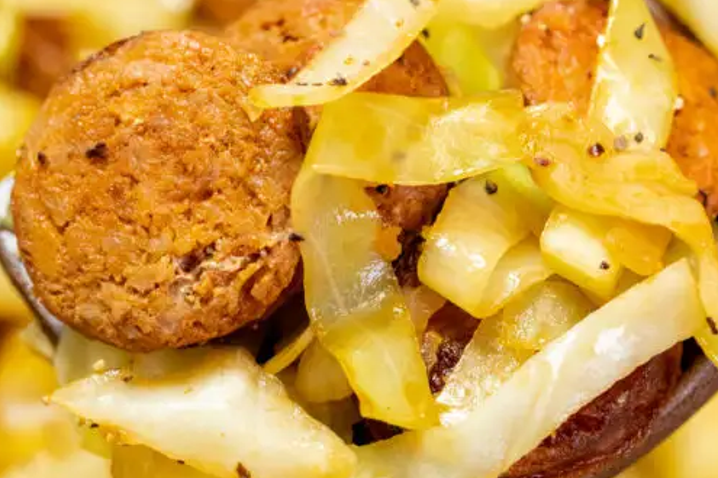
> is the browned sausage slice near 160,193 further away than 30 centimetres from cam
No.
> camera to the shredded cabbage near 522,403 distance pls
Use cm. Tell me briefly.
That's 18.7 centimetres.
> How far apart, point to point, are the shredded cabbage near 522,403 and the browned sausage slice near 160,193 (cm)? Tell me briefly.
About 3.7 centimetres, straight-line.
> Let me know the depth of pixel 84,147. Use cm. Tell me briefly.
I'd estimate 18.9 centimetres.
> Taking depth into account, what's the distance between pixel 84,147 and pixel 598,430 (cm)? Tell me briefly.
That's roughly 5.3 centimetres.
> How far does pixel 598,430 lie from the point of view of this shot (cm)? Tell me briefly.
The camera is 19.6 centimetres from pixel 598,430.
